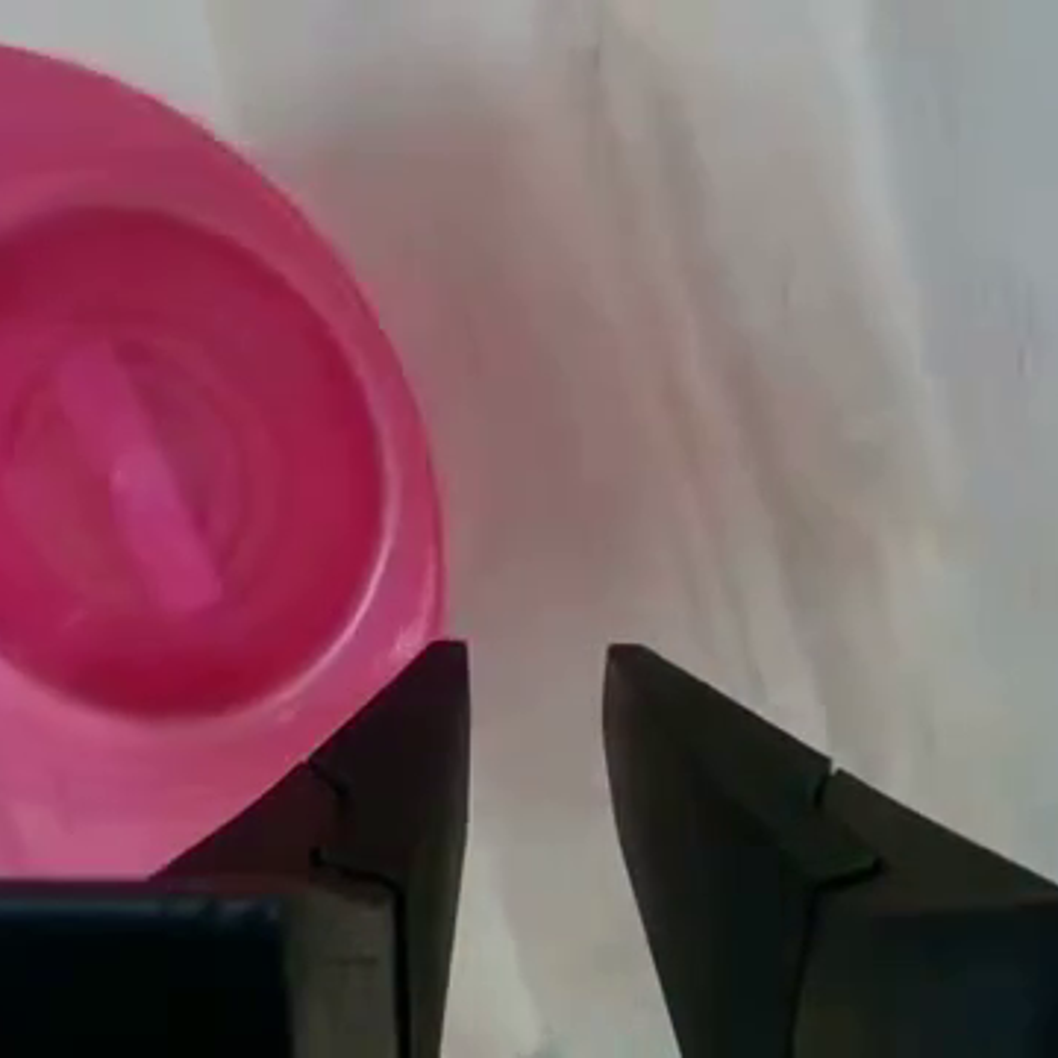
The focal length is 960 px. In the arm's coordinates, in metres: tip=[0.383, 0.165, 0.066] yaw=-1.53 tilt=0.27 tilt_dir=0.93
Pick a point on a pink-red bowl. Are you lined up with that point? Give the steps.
Pink-red bowl: at (13, 442)
Where the gripper would land: (581, 605)
Error right in the image ~ -0.092 m
Error up in the image ~ 0.027 m
Image right, in the arm's axes = (cos(yaw), sin(yaw)) = (cos(-1.53), sin(-1.53)) = (0.041, -0.999)
Image up, in the arm's axes = (-sin(yaw), cos(yaw)) = (0.999, 0.041)
Move = error right * image right + error up * image up = -0.092 * (0.041, -0.999) + 0.027 * (0.999, 0.041) = (0.023, 0.093) m
Goal = tip + move = (0.383, 0.165) + (0.023, 0.093) = (0.406, 0.258) m
Distance to move = sqrt(0.023**2 + 0.093**2) = 0.096 m
Lined up (within 0.02 m)? 0.096 >= 0.02, so no
